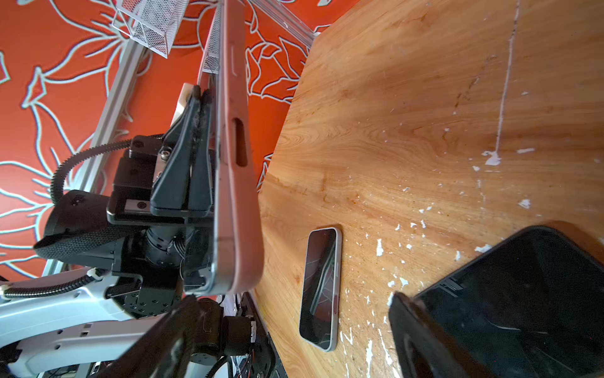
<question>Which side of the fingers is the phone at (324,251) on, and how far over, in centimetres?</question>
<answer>right by 5</answer>
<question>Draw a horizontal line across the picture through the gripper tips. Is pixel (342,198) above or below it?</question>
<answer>above</answer>
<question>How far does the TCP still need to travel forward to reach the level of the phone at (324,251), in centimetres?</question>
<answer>19</answer>
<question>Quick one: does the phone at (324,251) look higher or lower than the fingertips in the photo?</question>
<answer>higher</answer>
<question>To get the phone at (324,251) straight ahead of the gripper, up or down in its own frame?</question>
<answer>down</answer>
